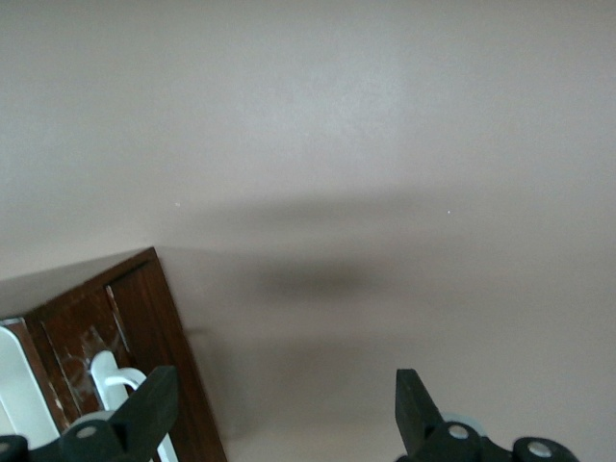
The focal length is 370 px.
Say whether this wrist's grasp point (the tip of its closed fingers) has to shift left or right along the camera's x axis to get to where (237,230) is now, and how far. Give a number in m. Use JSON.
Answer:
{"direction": "left", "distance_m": 0.081}

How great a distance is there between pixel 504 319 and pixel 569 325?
0.272ft

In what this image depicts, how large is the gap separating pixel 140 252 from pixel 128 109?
172mm

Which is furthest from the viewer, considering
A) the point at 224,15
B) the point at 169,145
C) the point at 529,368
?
the point at 529,368

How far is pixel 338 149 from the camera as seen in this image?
0.441m

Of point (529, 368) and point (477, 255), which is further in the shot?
point (529, 368)

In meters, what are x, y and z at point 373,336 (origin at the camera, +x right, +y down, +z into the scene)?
(0.084, 0.132, 0.496)

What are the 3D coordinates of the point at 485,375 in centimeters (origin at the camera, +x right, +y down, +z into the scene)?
(23.6, 18.8, 50.1)

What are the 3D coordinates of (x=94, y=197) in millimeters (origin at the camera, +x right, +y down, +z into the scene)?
(-275, -50, 472)

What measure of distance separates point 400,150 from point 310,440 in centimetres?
42.5

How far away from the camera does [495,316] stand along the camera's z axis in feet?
1.576

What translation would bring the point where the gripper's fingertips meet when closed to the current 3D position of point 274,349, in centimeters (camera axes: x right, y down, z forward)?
(-3.7, 10.2, 34.6)

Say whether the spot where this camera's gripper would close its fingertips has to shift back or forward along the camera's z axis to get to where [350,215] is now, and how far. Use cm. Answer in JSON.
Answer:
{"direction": "forward", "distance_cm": 29.6}

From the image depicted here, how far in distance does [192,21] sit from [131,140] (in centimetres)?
15.5

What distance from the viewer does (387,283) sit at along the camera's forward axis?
0.478m

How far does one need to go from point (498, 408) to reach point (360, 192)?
35.7 centimetres

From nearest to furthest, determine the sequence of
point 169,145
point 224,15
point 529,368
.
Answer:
point 224,15 < point 169,145 < point 529,368

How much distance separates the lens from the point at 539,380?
49.9 cm

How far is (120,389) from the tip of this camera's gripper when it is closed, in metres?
0.262

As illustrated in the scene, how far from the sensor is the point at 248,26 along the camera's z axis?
415 millimetres

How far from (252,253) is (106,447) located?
38.5cm

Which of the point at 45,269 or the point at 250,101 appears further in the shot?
the point at 45,269

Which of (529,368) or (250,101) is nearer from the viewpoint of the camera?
(250,101)

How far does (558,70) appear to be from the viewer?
40.9 centimetres

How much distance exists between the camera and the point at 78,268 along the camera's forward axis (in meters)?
0.447

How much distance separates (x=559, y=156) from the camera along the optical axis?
43.0 cm

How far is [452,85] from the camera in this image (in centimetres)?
41.8
